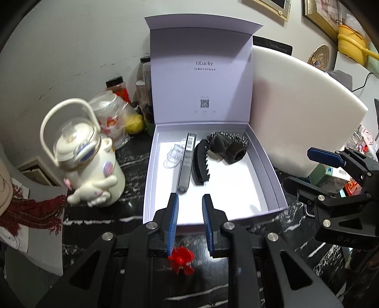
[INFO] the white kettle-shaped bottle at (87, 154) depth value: 15.4 cm
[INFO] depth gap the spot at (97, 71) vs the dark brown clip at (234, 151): 5.5 cm
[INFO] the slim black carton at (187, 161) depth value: 27.0 cm
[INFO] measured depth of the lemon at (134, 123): 35.6 cm
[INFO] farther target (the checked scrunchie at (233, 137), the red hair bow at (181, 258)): The checked scrunchie
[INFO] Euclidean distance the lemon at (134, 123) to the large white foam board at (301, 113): 38.9 cm
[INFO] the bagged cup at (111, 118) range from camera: 29.0 cm
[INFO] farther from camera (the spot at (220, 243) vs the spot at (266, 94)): The spot at (266, 94)
